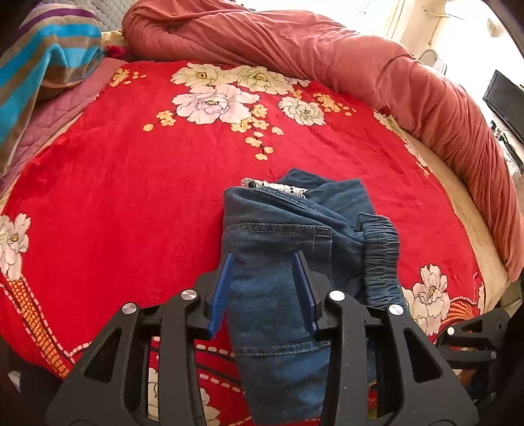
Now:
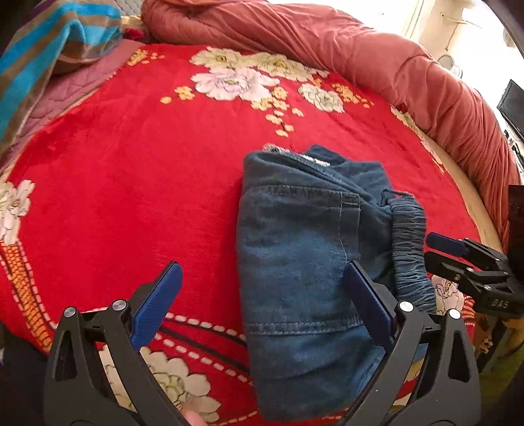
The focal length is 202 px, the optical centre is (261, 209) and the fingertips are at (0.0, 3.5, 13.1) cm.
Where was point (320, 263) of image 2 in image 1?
[294, 294]
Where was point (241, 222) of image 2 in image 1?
[223, 259]
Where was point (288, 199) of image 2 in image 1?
[264, 236]
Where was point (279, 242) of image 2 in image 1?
[258, 276]
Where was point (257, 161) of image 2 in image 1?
[235, 198]
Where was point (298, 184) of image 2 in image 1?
[273, 221]
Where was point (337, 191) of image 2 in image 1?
[309, 226]
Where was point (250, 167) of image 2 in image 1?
[229, 205]
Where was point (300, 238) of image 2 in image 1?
[277, 272]
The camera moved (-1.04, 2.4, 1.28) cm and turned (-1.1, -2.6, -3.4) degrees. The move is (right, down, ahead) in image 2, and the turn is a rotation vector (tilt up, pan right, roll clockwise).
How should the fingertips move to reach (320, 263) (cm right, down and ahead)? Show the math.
Match in image 1: (294, 294)
Lens distortion: too large to triangulate
Depth by eye ≈ 11.3 cm
Right of the camera ≈ 3.5 cm
Down from the camera ≈ 3.2 cm
From the fingertips = (right, down, depth) - fingertips = (3.5, 3.2, 11.3) - (0.0, 3.5, 13.1) = (3.5, -0.3, -1.8) cm
Between the fingers? maybe
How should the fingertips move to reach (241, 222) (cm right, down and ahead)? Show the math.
Match in image 1: (223, 259)
Lens distortion: small
With the camera's turn undone = (223, 259) rotated by (1.1, 2.6, 3.4) degrees = (230, 252)
Disparity in y = 252 - 222 = 30 px
Pixels from centre = 252 - 209 = 43 px
Depth = (focal length × move down - pixels from centre × move ahead) / disparity = (202 × 2.4 - 43 × 1.28) / 30 = (484.8 - 55.04) / 30 = 429.76 / 30 = 14.3 cm
Right of the camera = (x - centre x) × depth / focal length = (241 - 261) × 14.3 / 202 = -1.4 cm
Down from the camera = (y - centre y) × depth / focal length = (222 - 209) × 14.3 / 202 = 0.9 cm
From the fingertips = (right, down, depth) - fingertips = (-1.4, 0.9, 14.3) - (0.0, 3.5, 13.1) = (-1.4, -2.6, 1.2) cm
Between the fingers? no
